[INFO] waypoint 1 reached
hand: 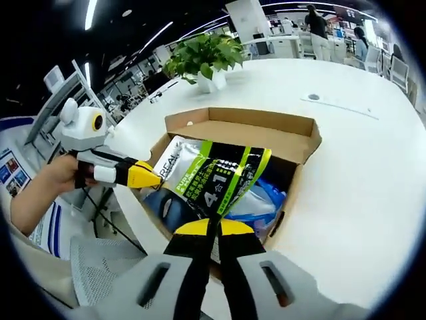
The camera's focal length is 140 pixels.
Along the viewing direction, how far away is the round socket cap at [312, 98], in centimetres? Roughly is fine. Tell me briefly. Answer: About 34 centimetres from the camera.
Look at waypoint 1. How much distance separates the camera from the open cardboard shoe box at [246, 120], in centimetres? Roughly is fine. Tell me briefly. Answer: Roughly 34 centimetres.
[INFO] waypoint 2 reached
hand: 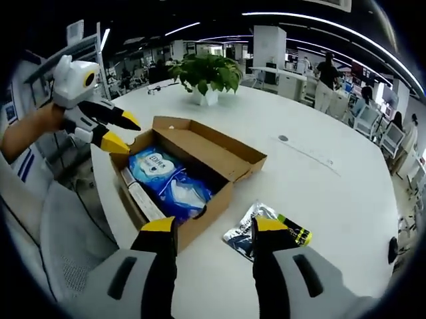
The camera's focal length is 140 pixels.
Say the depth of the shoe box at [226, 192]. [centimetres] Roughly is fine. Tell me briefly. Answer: Looks like 24 centimetres.
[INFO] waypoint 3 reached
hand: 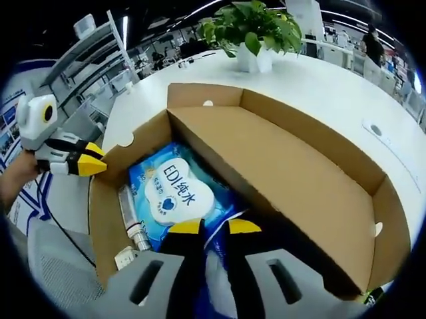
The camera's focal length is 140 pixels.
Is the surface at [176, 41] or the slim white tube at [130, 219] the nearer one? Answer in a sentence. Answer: The nearer one is the slim white tube at [130, 219].
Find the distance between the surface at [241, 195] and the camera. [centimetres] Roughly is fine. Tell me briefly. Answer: 11 centimetres, roughly.
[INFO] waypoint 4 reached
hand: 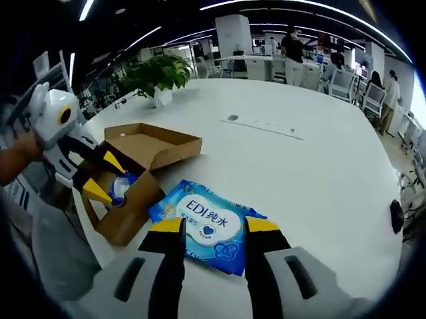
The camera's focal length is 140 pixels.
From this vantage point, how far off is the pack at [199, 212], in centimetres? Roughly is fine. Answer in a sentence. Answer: It's about 21 centimetres away.
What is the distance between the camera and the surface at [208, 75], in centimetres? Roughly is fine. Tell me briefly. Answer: Looks like 255 centimetres.
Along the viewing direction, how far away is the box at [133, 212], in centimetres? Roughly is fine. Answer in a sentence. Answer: That's 21 centimetres.
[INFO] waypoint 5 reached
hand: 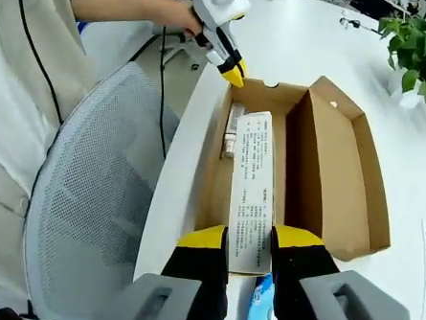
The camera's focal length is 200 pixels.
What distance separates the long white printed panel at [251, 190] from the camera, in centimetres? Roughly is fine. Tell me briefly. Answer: 13 centimetres, roughly.
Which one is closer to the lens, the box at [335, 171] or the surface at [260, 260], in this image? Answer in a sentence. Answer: That would be the surface at [260, 260].
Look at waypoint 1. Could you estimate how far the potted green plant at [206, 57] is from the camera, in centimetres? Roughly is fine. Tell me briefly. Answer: 47 centimetres, roughly.
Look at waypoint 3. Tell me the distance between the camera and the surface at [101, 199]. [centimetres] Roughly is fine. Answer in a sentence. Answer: The camera is 14 centimetres from the surface at [101, 199].
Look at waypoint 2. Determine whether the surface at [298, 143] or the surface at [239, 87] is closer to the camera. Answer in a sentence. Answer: The surface at [298, 143] is in front.
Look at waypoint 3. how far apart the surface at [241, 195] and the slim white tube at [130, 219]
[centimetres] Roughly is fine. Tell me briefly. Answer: Best guess: 15 centimetres.
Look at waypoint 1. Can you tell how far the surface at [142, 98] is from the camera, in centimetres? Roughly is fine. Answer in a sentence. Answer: The camera is 458 centimetres from the surface at [142, 98].
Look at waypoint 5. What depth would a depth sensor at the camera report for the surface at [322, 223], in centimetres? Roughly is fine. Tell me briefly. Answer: Approximately 21 centimetres.
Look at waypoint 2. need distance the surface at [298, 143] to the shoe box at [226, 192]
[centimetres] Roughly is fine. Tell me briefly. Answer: Roughly 38 centimetres in a straight line.
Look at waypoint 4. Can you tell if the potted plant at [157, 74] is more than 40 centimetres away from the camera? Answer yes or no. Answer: Yes.
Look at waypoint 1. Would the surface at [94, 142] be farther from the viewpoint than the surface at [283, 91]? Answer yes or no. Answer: No.
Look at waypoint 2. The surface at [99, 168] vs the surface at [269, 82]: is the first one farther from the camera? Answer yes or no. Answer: No.
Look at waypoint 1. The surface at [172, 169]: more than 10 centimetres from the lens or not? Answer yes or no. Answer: Yes.
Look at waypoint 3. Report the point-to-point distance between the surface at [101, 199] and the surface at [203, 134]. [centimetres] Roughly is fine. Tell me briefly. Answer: ~16 centimetres
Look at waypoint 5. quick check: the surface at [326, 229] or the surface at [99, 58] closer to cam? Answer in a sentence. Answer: I'd say the surface at [326, 229].
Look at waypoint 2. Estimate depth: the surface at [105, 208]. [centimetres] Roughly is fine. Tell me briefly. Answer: 27 centimetres or so.
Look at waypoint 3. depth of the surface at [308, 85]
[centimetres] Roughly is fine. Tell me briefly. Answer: About 31 centimetres from the camera.
